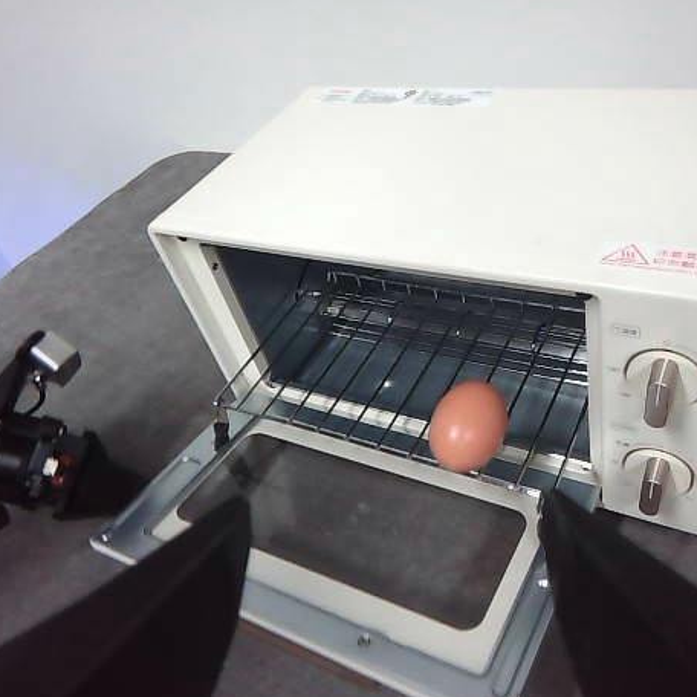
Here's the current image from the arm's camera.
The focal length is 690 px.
Query: What's the grasp width for the small reddish-brown egg located at (470, 425)?
[1] 1.6 cm
[2] 2.6 cm
[3] 7.4 cm
[4] 4.4 cm
Result: [4]
Query: depth of the whole oven located at (535, 168)
[1] 22.0 cm
[2] 40.3 cm
[3] 135.6 cm
[4] 74.0 cm
Result: [2]
Query: I want to know how far the small reddish-brown egg located at (470, 425) is from the whole oven located at (535, 168).
[1] 15.6 cm
[2] 27.5 cm
Result: [1]
